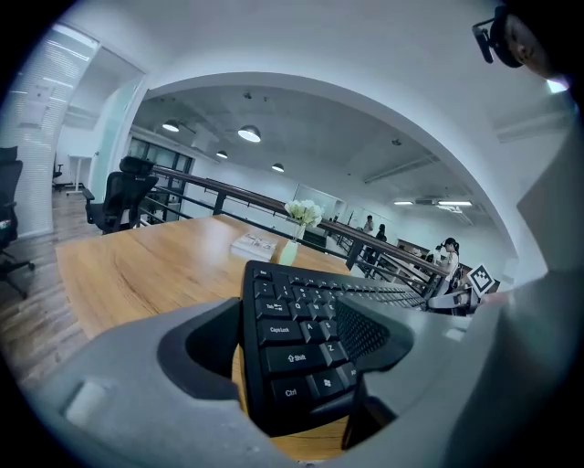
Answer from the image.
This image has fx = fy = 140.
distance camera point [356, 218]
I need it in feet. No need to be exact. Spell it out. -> twenty feet
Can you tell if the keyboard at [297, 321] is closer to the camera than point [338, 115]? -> yes
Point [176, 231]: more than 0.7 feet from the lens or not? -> yes
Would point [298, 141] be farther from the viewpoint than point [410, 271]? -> yes
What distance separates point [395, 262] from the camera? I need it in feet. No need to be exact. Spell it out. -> seven feet
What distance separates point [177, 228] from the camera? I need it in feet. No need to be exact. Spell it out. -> two feet
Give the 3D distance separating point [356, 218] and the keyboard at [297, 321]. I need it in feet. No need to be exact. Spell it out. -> twenty-two feet
